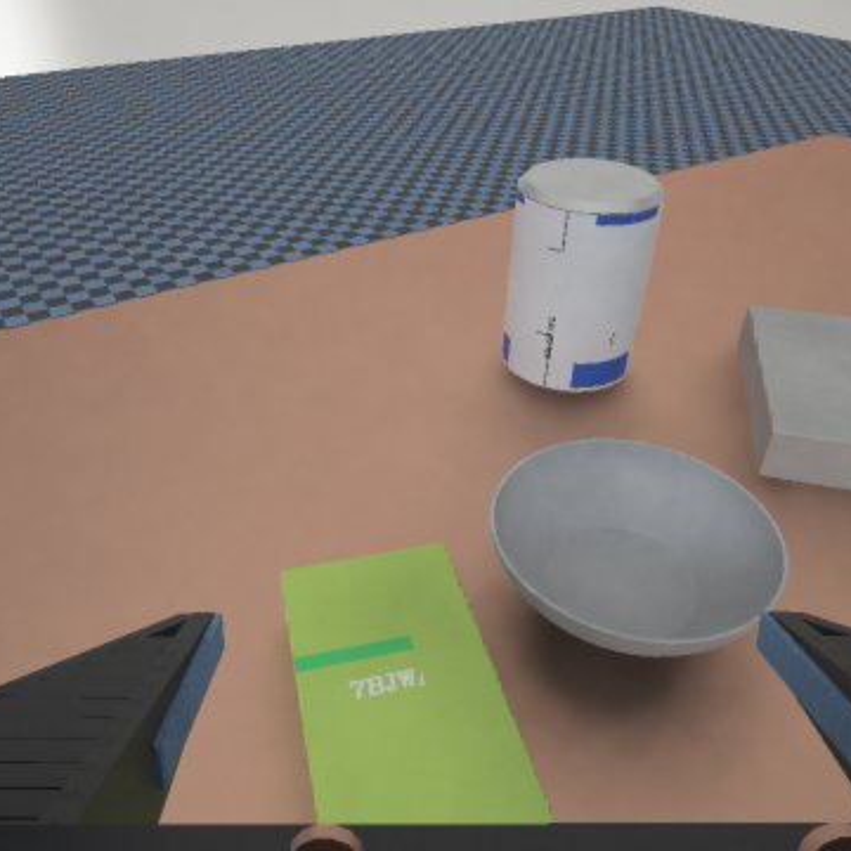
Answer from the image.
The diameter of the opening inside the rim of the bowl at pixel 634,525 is 10.7 centimetres.
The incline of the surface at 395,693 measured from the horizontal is 0 deg.
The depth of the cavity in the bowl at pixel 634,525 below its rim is 3.0 centimetres.
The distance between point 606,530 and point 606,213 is 14.9 centimetres.
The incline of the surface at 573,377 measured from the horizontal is 90 deg.
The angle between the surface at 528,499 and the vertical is 37 deg.
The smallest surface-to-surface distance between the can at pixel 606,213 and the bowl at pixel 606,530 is 8.5 centimetres.
